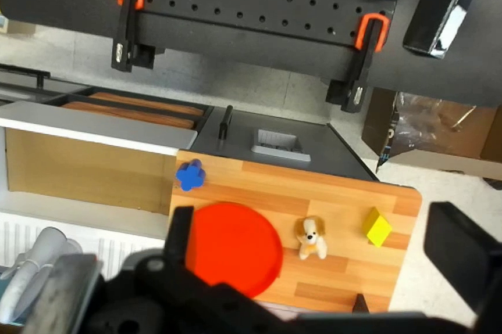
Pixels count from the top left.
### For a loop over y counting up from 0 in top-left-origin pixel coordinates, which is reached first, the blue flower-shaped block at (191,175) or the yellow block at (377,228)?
the blue flower-shaped block

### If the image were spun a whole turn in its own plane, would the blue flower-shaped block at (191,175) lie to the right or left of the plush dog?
left

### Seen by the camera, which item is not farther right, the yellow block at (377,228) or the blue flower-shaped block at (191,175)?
the blue flower-shaped block

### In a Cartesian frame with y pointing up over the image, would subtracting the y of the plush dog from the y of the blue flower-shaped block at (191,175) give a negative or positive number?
positive

